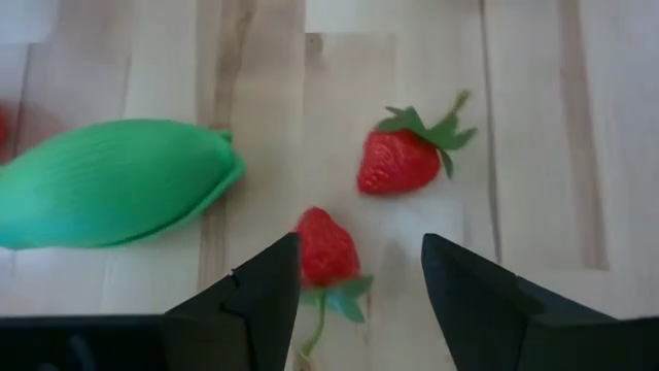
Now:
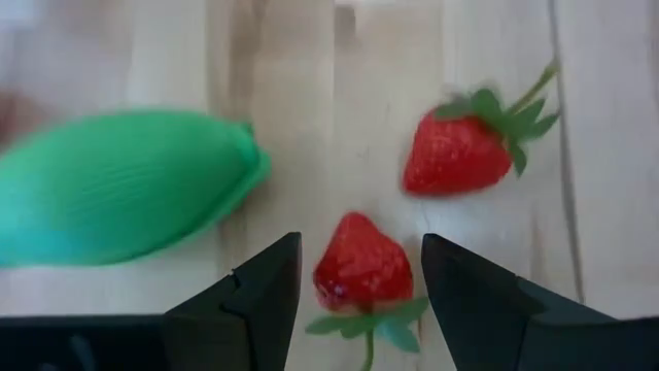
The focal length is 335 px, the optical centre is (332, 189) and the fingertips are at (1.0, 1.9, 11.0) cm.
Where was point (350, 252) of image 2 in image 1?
[307, 239]
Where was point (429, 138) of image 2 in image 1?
[374, 147]
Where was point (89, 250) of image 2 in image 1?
[90, 234]
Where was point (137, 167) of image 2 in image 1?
[134, 168]
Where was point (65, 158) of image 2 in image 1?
[74, 159]
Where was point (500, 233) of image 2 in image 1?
[436, 226]
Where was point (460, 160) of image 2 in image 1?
[397, 165]
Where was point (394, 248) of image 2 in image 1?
[343, 235]
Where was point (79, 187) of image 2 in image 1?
[85, 183]
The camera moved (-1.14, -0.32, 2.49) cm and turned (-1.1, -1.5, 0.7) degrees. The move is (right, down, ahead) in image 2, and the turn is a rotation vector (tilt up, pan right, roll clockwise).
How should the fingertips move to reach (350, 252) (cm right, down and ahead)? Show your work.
Match in image 1: (307, 239)
Lens distortion: small
With the camera's turn undone = (307, 239) rotated by (1.1, 1.5, -0.7) degrees = (316, 233)
Disparity in x = 316 − 350 = -34 px
Pixels from centre = 316 − 332 = -16 px
Depth = (focal length × move right − pixels from centre × move ahead) / disparity = (335 × (-1.14) − (-16) × 2.49) / (-34) = (-381.9 − (-39.84)) / (-34) = -342.06 / (-34) = 10.1 cm
Right of the camera = (x − centre x) × depth / focal length = (350 − 332) × 10.1 / 335 = 0.5 cm
Down from the camera = (y − centre y) × depth / focal length = (252 − 189) × 10.1 / 335 = 1.9 cm
From the fingertips = (right, down, depth) − fingertips = (0.5, 1.9, 10.1) − (1.0, 1.9, 11.0) = (-0.5, 0.0, -0.9) cm
Would the fingertips close on that exact spot? yes
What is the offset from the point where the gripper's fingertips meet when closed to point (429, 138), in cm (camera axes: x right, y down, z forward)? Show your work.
Match in image 1: (374, 147)
Lens distortion: small
With the camera's turn undone = (374, 147) rotated by (1.1, 1.5, -0.7) degrees = (383, 140)
Disparity in x = 383 − 429 = -46 px
Pixels from centre = 383 − 332 = 51 px
Depth = (focal length × move right − pixels from centre × move ahead) / disparity = (335 × (-1.14) − 51 × 2.49) / (-46) = (-381.9 − 126.99) / (-46) = -508.89 / (-46) = 11.1 cm
Right of the camera = (x − centre x) × depth / focal length = (429 − 332) × 11.1 / 335 = 3.2 cm
Down from the camera = (y − centre y) × depth / focal length = (138 − 189) × 11.1 / 335 = -1.7 cm
From the fingertips = (right, down, depth) − fingertips = (3.2, -1.7, 11.1) − (1.0, 1.9, 11.0) = (2.2, -3.6, 0.1) cm
Would the fingertips close on that exact spot? no
